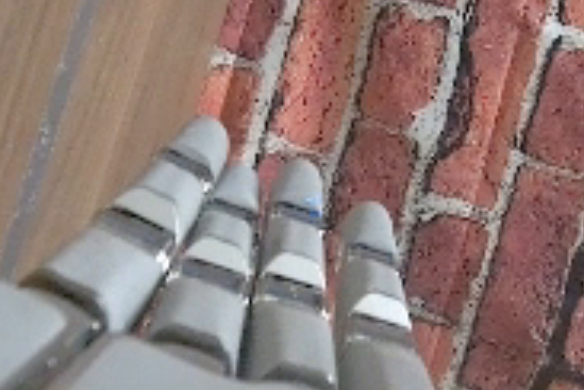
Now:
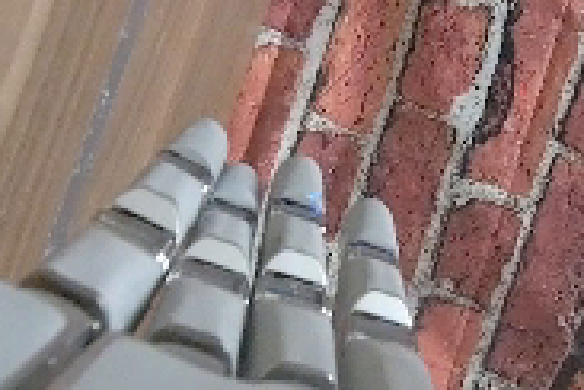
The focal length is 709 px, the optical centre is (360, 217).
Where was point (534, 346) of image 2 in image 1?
[507, 359]
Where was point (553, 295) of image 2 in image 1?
[523, 307]
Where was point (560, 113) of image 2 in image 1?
[521, 123]
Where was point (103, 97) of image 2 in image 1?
[44, 134]
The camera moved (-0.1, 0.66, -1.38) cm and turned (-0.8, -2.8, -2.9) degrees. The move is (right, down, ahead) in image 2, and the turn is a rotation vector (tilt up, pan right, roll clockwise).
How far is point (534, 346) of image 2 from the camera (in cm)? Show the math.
In image 1: (507, 359)
Lens distortion: small, but non-square pixels can throw off triangulation
Estimated depth ≈ 59.4 cm
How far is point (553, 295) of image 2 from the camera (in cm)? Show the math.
In image 1: (523, 307)
Lens distortion: small, but non-square pixels can throw off triangulation
Estimated depth ≈ 57.7 cm
